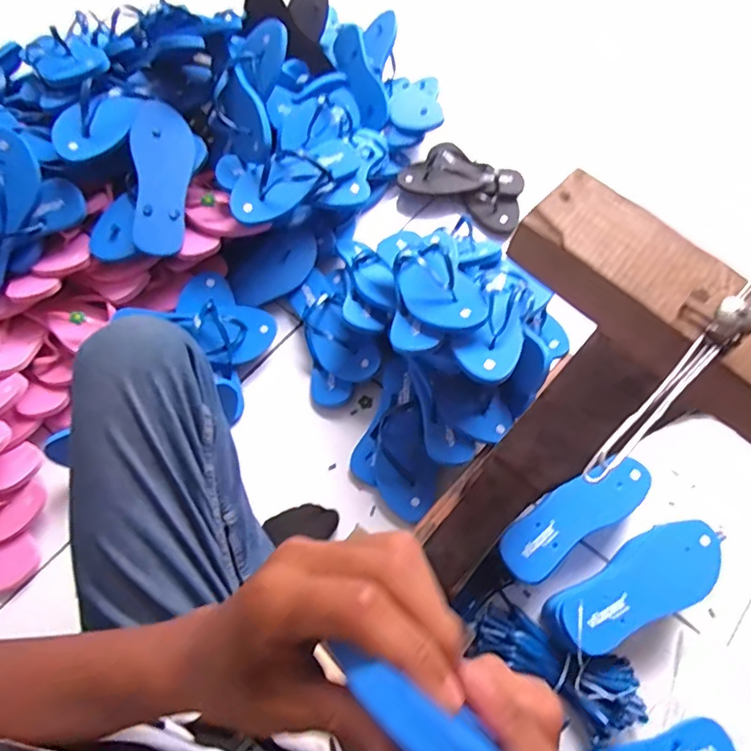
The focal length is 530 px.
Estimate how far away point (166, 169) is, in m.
0.795
